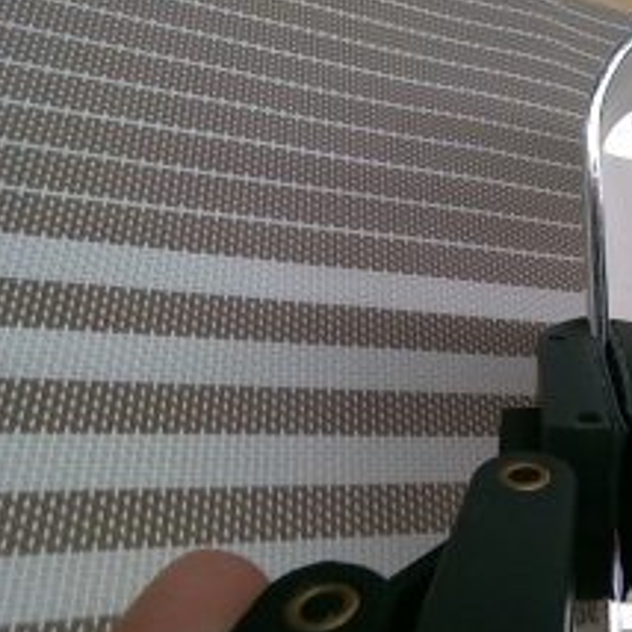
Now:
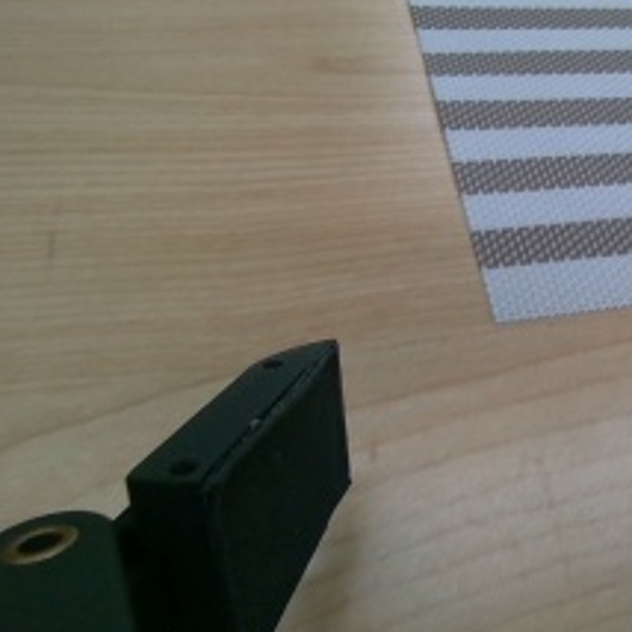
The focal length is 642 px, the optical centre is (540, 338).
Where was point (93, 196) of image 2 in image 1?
out of view
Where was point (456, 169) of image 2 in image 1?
out of view
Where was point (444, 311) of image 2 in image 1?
out of view
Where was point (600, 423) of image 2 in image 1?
out of view
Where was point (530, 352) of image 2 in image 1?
out of view
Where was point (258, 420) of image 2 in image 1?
on the gripper
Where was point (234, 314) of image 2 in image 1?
out of view
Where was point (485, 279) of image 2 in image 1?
out of view
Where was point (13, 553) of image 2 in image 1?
on the gripper
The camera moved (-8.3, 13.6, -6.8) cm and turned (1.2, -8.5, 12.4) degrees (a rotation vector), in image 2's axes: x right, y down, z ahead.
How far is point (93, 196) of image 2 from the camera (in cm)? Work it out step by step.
Match in image 1: out of view, so can't triangulate
Estimated depth ~ 13.8 cm
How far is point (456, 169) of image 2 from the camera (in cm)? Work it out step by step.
Match in image 1: out of view, so can't triangulate
Estimated depth ~ 15.9 cm
